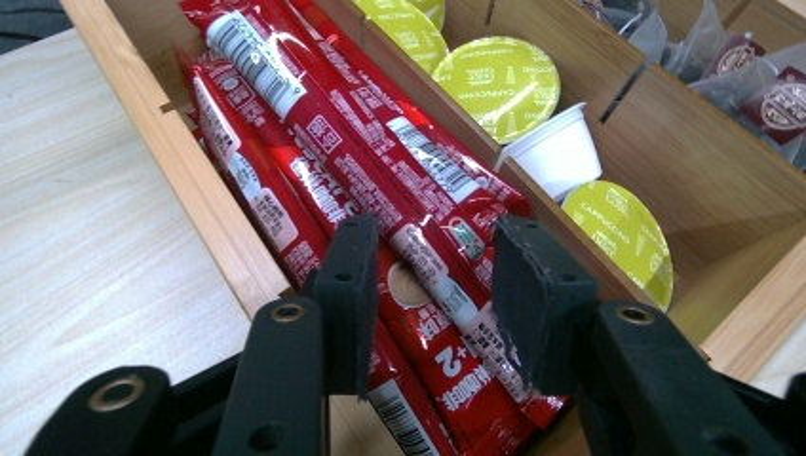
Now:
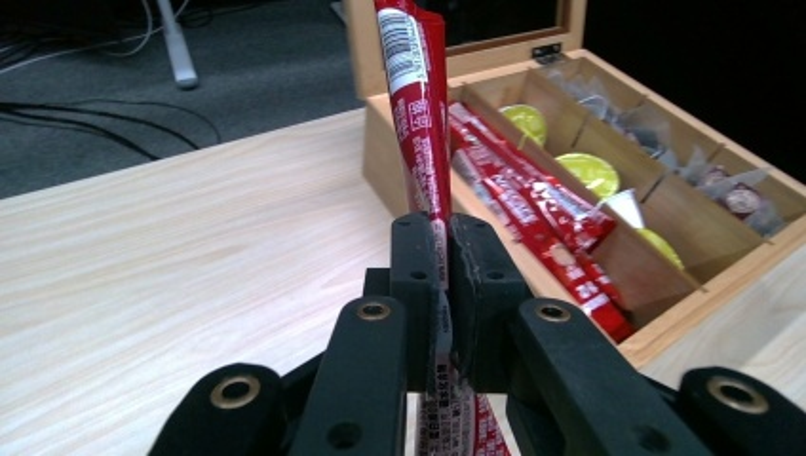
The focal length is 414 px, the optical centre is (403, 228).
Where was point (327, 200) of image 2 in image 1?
[84, 174]
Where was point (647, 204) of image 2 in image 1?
[609, 124]
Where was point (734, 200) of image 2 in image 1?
[774, 105]
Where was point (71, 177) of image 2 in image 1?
out of view
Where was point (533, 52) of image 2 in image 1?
out of view
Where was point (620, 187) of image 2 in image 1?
[561, 98]
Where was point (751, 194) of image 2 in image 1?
[805, 92]
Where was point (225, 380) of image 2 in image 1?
on the gripper
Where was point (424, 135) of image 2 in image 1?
moved
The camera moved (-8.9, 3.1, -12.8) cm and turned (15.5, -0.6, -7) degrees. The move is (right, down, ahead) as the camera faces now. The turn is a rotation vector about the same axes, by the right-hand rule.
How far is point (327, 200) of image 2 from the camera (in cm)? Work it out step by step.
Match in image 1: (84, 174)
Lens distortion: small
Corrected for the turn = (84, 174) rotated by (-15.5, 0.6, 7) degrees = (96, 249)
Shift in x = 96 - 327 = -231 px
Pixels from centre = 96 - 403 = -307 px
Depth = (focal length * move right - pixels from centre * move ahead) / shift = (414 * (-8.9) - (-307) * (-12.8)) / (-231) = (-3684.6 - 3929.6) / (-231) = -7614.2 / (-231) = 33.0 cm
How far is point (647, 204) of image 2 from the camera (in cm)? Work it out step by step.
Match in image 1: (609, 124)
Lens distortion: small
Corrected for the turn = (609, 124) rotated by (-15.5, 0.6, 7) degrees = (614, 263)
Shift in y = 263 - 204 = 59 px
Pixels from centre = 263 - 228 = 35 px
Depth = (focal length * move down - pixels from centre * move ahead) / shift = (414 * 3.1 - 35 * (-12.8)) / 59 = (1283.4 - (-448)) / 59 = 1731.4 / 59 = 29.3 cm
